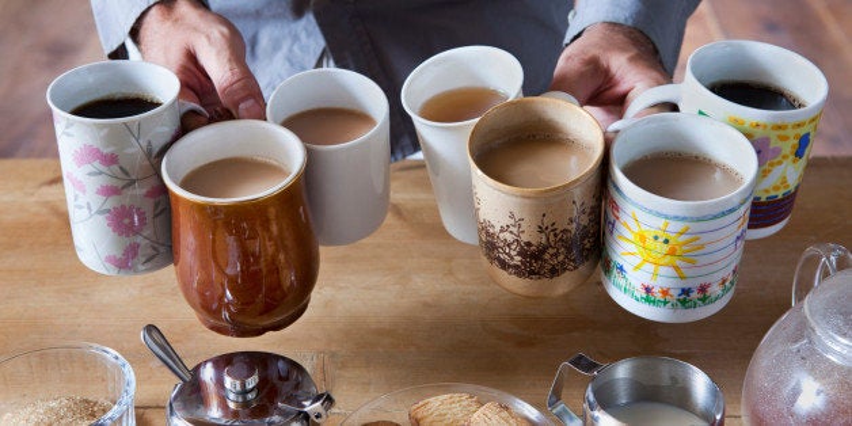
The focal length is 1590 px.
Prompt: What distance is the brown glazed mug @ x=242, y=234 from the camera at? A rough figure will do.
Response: 0.89 m

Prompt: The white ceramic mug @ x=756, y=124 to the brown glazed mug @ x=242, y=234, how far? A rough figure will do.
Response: 0.30 m

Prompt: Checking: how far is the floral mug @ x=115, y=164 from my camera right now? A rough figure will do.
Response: 0.92 m

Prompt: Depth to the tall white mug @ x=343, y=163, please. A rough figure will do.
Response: 0.95 m

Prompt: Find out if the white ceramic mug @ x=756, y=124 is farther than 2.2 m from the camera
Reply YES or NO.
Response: NO

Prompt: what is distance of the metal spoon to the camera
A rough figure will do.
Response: 0.92 m

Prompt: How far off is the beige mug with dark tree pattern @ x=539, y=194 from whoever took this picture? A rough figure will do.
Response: 0.89 m

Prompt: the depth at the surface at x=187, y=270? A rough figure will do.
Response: 0.92 m

